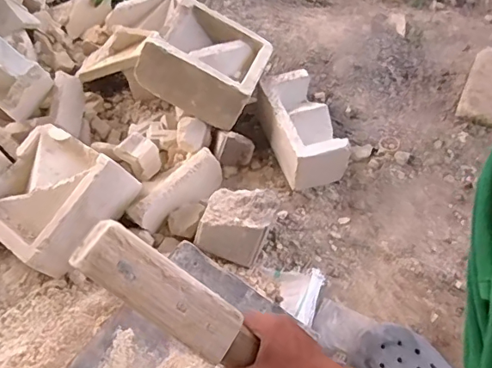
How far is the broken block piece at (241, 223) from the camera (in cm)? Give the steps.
Endpoints: (264, 189), (235, 264)
Physical size ≈ 12.9 cm
Size in the image = √((264 - 235)² + (264 - 189)²) = 80 px
Focal length ≈ 480 px
Depth = focal length · physical size / size in the image = 480 · 12.9 / 80 = 77.4 cm
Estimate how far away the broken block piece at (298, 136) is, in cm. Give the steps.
Endpoints: (279, 74), (328, 184)
Physical size ≈ 22.2 cm
Size in the image = √((328 - 279)² + (184 - 74)²) = 120 px
Depth = focal length · physical size / size in the image = 480 · 22.2 / 120 = 88.8 cm
